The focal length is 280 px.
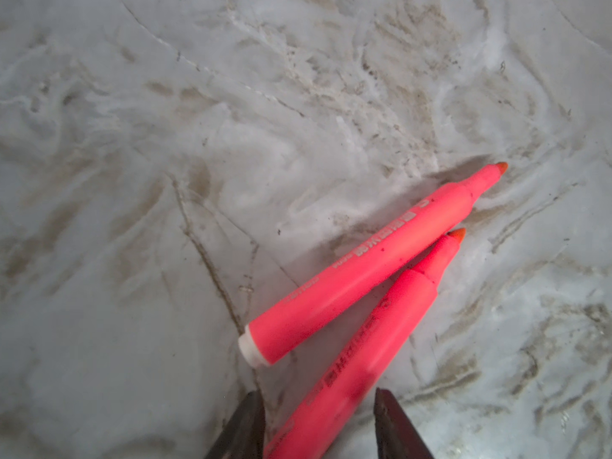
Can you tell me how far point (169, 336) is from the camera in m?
0.104

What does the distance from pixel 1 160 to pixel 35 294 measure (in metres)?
0.048

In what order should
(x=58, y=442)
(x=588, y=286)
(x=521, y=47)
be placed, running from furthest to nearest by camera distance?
(x=521, y=47), (x=588, y=286), (x=58, y=442)

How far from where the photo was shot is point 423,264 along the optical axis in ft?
0.342

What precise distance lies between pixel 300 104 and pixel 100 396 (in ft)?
0.408

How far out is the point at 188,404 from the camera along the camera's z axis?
0.100 m

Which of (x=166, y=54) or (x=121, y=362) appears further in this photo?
(x=166, y=54)

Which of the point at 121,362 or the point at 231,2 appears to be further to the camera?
the point at 231,2

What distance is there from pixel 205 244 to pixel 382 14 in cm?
12.5

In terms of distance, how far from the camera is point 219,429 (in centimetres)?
9.9

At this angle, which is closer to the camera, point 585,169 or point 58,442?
point 58,442

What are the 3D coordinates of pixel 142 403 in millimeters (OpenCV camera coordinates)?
(-56, 56, 99)

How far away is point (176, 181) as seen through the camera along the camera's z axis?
11.4 cm

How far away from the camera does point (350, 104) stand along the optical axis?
0.410ft

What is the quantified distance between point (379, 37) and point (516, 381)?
150 mm

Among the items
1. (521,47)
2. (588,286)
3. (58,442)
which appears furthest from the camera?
(521,47)

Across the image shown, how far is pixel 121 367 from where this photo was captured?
3.98 inches

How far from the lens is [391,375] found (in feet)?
0.345

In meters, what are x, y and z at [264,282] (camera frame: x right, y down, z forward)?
(-0.015, 0.019, 0.109)

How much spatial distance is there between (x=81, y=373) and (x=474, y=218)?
0.158 meters

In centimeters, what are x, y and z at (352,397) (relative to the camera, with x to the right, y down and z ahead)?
(1.5, 5.0, 8.8)

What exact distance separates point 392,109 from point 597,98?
106 mm

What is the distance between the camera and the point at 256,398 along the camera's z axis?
3.51 inches
